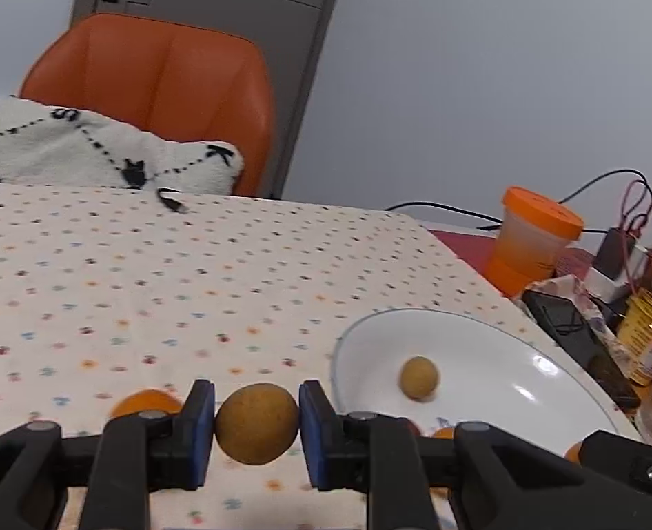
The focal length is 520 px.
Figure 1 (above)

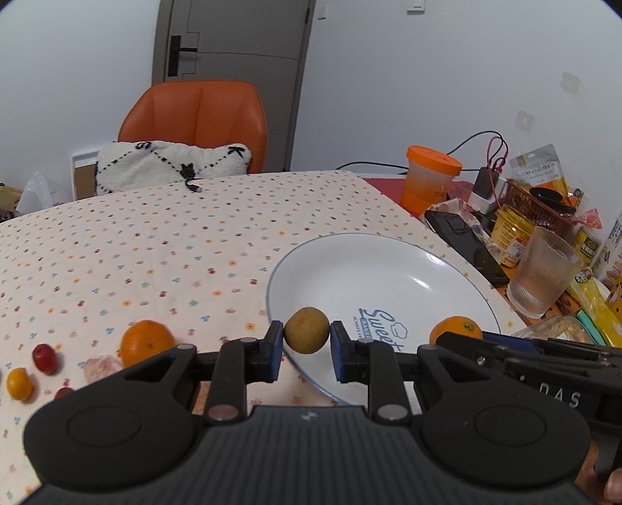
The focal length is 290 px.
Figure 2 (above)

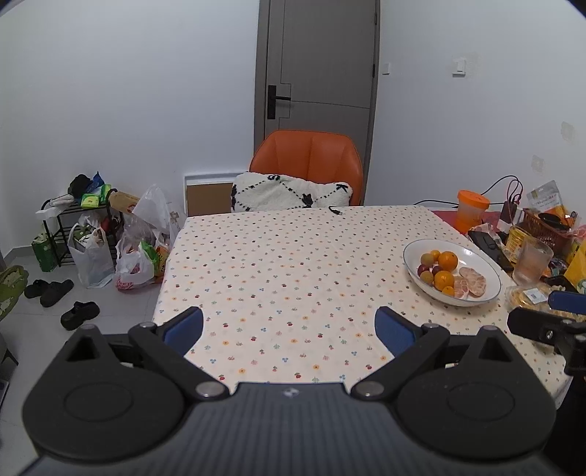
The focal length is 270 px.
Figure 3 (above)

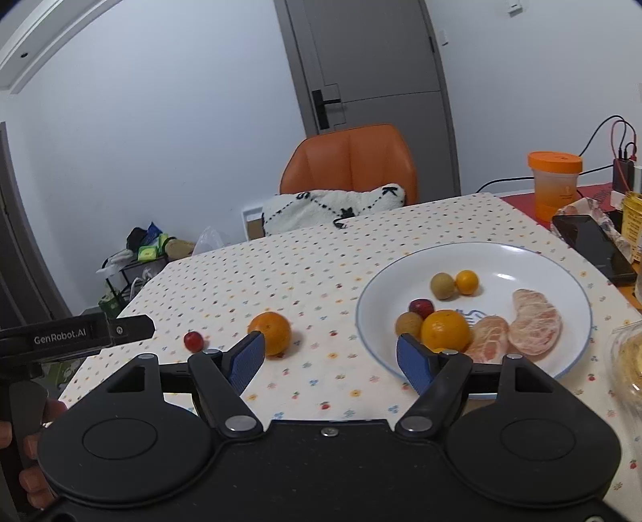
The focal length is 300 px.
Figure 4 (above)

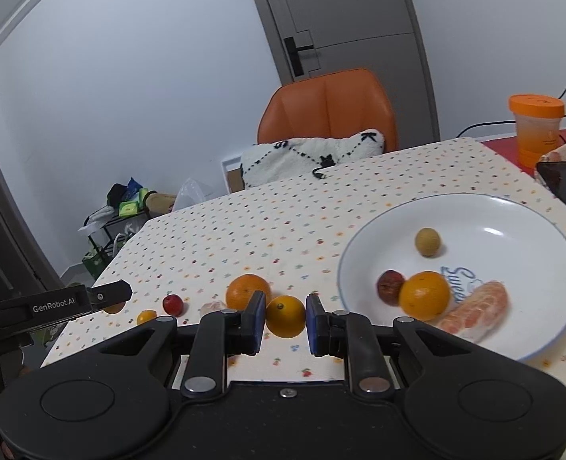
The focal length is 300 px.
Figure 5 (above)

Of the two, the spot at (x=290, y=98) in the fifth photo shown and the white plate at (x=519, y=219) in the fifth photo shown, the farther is the spot at (x=290, y=98) in the fifth photo shown.
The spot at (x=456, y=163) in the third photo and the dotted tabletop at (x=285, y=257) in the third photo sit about 1157 mm from each other.
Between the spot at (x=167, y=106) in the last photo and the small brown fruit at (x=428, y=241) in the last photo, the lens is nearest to the small brown fruit at (x=428, y=241) in the last photo.
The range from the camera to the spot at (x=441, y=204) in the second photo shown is 444 mm.
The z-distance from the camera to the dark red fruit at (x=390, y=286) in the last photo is 224 mm.
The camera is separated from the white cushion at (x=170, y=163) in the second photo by 709 mm.
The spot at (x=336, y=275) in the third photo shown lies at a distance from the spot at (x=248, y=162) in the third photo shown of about 1540 mm.
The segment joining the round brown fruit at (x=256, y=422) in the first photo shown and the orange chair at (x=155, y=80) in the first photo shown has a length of 916 mm.
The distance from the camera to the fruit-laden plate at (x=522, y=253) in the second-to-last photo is 271 mm.
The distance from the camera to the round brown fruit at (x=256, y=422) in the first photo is 128 mm.
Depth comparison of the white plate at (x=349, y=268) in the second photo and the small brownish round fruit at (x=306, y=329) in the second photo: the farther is the white plate.
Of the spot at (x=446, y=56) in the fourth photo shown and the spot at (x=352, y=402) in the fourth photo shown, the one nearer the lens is the spot at (x=352, y=402) in the fourth photo shown.
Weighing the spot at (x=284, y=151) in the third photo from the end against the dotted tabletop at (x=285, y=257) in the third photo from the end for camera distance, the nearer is the dotted tabletop at (x=285, y=257) in the third photo from the end.
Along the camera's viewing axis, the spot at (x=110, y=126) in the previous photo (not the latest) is 1489 mm out.
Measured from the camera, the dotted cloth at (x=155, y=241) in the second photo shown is 310 mm away.
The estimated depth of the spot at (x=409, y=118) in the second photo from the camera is 979 mm.
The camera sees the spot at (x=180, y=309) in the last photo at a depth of 314 mm.
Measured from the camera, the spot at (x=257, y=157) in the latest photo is 950 mm away.
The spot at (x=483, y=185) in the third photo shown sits 1016 mm from the camera.
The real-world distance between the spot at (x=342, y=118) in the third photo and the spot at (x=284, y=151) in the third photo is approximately 939 mm.
